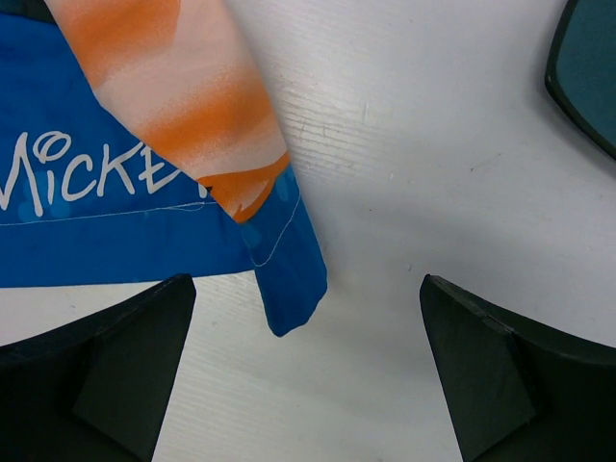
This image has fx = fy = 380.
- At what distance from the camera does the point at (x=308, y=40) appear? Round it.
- Around 22 cm.
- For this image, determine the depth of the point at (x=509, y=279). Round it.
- Roughly 23 cm.
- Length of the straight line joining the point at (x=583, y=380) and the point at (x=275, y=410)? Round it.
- 22 cm
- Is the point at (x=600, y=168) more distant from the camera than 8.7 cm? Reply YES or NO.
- YES.
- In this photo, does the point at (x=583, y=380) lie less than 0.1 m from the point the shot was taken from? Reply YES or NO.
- YES.
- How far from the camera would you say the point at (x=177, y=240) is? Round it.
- 23 cm or so.
